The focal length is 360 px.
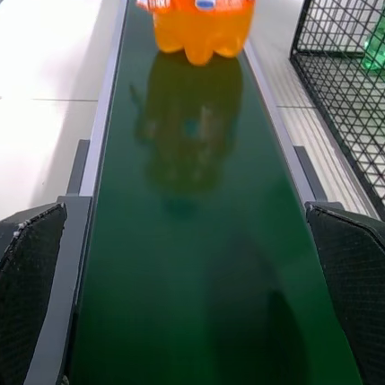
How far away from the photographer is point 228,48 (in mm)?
229

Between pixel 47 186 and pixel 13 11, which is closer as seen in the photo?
pixel 47 186

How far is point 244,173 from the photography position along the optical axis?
15.9 centimetres

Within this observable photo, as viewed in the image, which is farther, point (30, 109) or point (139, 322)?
point (30, 109)

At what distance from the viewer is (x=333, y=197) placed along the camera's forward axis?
0.242m

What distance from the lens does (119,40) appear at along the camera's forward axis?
0.802 feet

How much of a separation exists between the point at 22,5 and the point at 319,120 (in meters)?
0.415

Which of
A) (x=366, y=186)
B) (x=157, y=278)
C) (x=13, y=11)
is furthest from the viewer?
(x=13, y=11)

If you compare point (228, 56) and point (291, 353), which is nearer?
point (291, 353)

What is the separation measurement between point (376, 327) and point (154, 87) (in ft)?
0.544

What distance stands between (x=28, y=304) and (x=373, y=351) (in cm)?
7.1

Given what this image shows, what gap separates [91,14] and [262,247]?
43.1 cm

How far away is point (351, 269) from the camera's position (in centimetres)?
8.4

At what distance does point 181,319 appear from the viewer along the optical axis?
4.25 inches

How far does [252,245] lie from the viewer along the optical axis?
0.424 ft

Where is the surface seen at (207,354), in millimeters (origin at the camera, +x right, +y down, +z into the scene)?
(4, 46, 101)

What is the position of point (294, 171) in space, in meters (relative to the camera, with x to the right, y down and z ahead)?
(0.044, -0.009, 0.160)

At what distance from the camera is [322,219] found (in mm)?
97

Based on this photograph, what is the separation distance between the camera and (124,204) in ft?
0.455

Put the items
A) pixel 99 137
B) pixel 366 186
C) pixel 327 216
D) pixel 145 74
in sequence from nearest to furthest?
1. pixel 327 216
2. pixel 99 137
3. pixel 145 74
4. pixel 366 186

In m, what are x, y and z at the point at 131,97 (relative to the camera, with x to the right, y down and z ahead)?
(-0.034, -0.053, 0.194)

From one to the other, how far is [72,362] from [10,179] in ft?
0.570

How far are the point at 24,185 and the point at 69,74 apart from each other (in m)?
0.151
